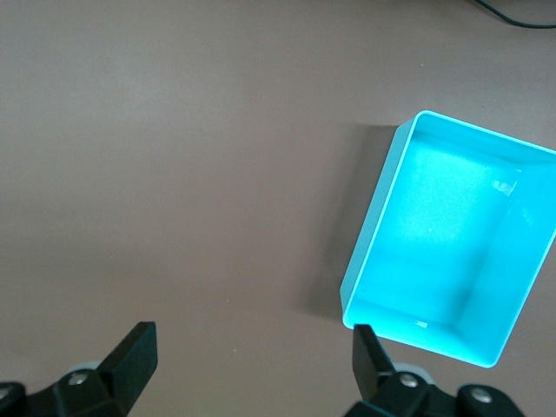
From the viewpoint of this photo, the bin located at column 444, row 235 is 22.0 inches away.
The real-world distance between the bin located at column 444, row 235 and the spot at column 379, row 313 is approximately 6.7 inches.
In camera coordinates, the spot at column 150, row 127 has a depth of 21.4 inches.
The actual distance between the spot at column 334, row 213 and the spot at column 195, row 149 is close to 9.9 inches.
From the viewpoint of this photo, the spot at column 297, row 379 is 24.2 inches away.
